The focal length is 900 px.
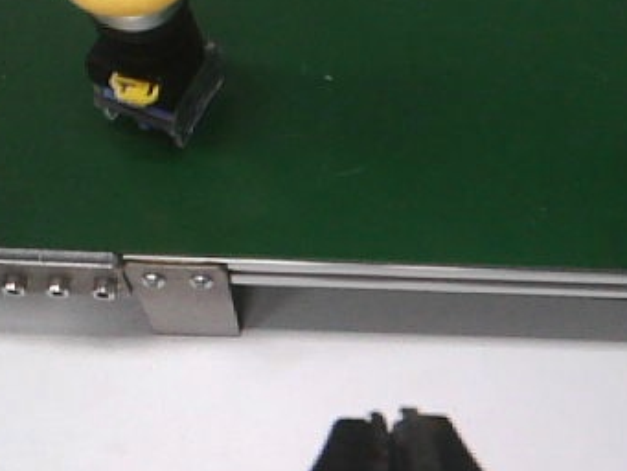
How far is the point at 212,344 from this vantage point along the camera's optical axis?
14.01 inches

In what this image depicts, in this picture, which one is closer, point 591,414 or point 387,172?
point 387,172

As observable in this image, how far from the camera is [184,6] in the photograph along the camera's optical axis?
0.913 feet

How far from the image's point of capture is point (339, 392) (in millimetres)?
347

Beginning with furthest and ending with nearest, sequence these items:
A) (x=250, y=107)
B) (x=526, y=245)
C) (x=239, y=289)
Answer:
(x=239, y=289), (x=250, y=107), (x=526, y=245)

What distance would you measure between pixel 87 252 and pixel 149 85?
0.186 feet

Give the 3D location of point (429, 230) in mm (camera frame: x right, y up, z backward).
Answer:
(39, 2, -299)

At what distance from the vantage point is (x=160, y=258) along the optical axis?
0.974 ft

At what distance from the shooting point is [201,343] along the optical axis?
1.169 feet

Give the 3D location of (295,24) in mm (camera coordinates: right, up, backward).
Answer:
(-6, 77, -335)

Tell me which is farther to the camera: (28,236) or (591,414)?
(591,414)

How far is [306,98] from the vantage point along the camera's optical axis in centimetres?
32.2

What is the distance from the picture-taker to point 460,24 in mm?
334

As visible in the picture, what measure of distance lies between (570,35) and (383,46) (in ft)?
0.230

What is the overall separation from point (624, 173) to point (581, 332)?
0.078 m

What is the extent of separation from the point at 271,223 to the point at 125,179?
0.051 metres

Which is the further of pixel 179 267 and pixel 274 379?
pixel 274 379

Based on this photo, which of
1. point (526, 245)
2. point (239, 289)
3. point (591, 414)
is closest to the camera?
point (526, 245)

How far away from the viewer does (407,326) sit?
1.177ft

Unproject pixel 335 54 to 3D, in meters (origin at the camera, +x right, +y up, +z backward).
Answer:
(0.008, 0.065, -0.329)

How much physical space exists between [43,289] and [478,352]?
16.4 cm

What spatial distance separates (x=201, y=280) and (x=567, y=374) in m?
0.151

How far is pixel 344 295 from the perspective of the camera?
14.34 inches
